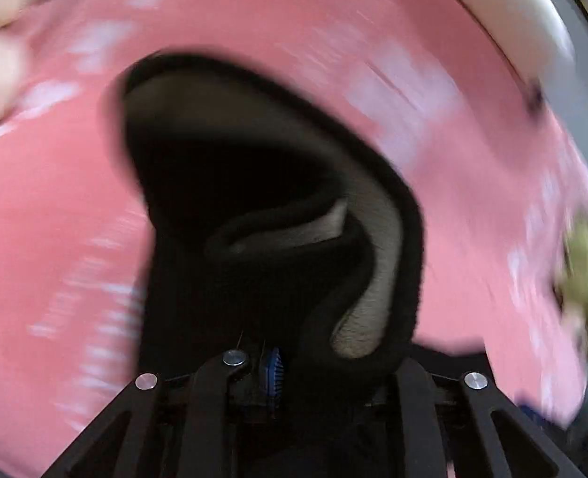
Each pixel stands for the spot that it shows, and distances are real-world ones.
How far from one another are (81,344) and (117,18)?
535 mm

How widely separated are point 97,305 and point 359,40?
22.65 inches

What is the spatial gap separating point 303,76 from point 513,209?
0.651 metres

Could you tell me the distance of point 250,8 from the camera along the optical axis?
0.395m

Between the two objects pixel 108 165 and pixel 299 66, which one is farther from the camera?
pixel 299 66

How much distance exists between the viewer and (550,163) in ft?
2.124

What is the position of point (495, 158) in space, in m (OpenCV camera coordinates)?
(0.500, -0.200, 0.581)

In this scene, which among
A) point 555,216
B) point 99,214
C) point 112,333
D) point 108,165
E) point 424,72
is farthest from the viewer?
point 555,216

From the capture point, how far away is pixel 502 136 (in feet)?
1.878

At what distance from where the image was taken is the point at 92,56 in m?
0.353

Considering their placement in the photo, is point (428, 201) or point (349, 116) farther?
point (428, 201)

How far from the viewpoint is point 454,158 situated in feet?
1.848

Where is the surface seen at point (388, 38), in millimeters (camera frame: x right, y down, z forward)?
(182, -400, 459)

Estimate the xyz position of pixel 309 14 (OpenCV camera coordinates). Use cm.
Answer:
(2.2, -40.9, 41.8)

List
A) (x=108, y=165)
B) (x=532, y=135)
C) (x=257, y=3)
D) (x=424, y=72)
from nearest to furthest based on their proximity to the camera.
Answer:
(x=108, y=165), (x=257, y=3), (x=424, y=72), (x=532, y=135)

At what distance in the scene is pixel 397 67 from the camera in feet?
1.589

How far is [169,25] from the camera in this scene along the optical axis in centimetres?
37.5

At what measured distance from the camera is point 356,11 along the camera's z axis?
42.5 cm

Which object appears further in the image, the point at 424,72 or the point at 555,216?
the point at 555,216

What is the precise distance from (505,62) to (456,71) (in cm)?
19.5

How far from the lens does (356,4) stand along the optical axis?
0.420 metres

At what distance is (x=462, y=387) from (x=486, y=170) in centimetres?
70.3

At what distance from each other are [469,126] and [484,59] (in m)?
0.193
